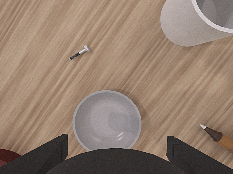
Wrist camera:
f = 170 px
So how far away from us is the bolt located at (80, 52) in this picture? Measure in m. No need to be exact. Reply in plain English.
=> That's 0.23 m.
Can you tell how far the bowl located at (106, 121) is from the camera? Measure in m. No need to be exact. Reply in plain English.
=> About 0.24 m.
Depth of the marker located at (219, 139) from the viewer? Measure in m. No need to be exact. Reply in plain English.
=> Looks like 0.23 m.
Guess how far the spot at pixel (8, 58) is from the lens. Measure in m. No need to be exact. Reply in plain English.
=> That's 0.24 m.
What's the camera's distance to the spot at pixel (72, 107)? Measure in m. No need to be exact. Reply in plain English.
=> About 0.24 m from the camera.
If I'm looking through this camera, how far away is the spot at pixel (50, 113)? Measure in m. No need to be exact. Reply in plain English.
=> Maybe 0.25 m.
